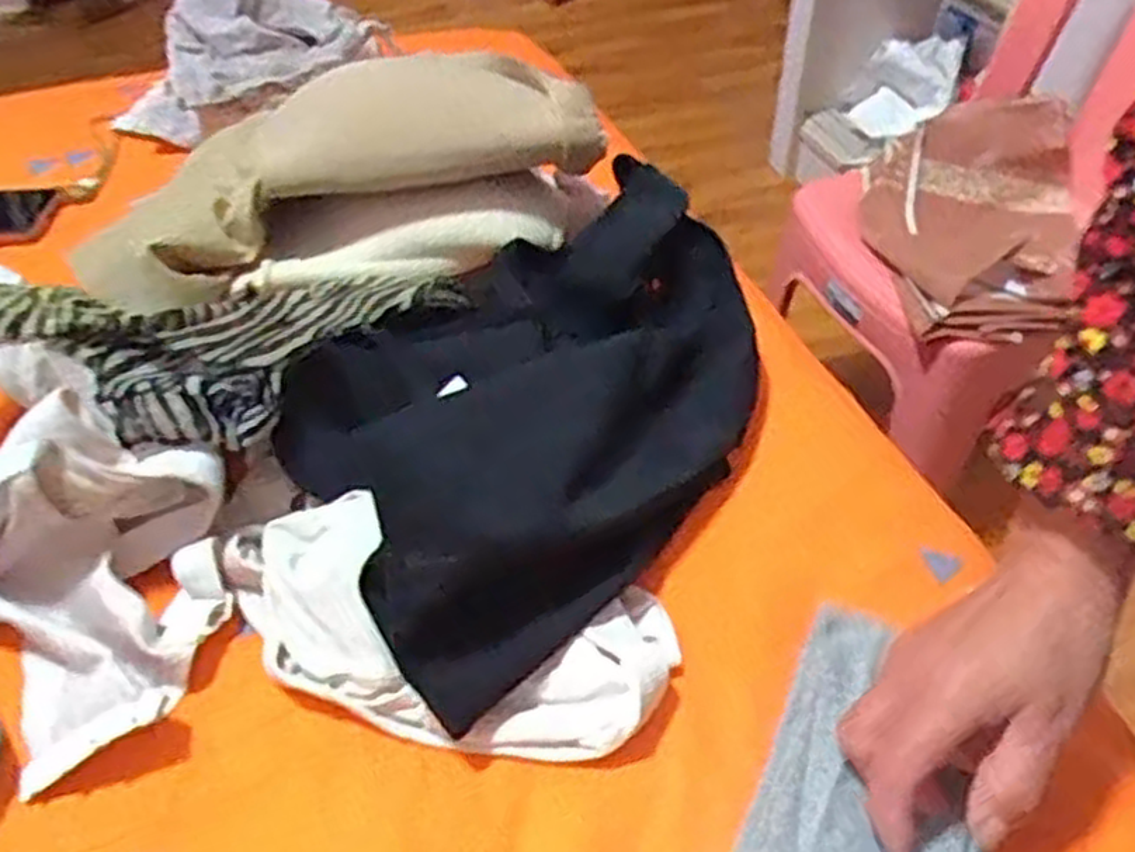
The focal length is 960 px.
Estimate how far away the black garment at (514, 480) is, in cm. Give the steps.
Edge pixels: (358, 582), (755, 328)
Real size ≈ 25.8 cm
Size in the image = √((755 − 358)² + (582 − 328)²) = 471 px
Distance from the camera = focal length × real size ÷ size in the image = 960 × 25.8 ÷ 471 = 52.6 cm
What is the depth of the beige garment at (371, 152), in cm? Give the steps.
Edge pixels: (70, 264), (587, 88)
Real size ≈ 36.6 cm
Size in the image = √((587 − 70)² + (264 − 88)²) = 546 px
Distance from the camera = focal length × real size ÷ size in the image = 960 × 36.6 ÷ 546 = 64.4 cm
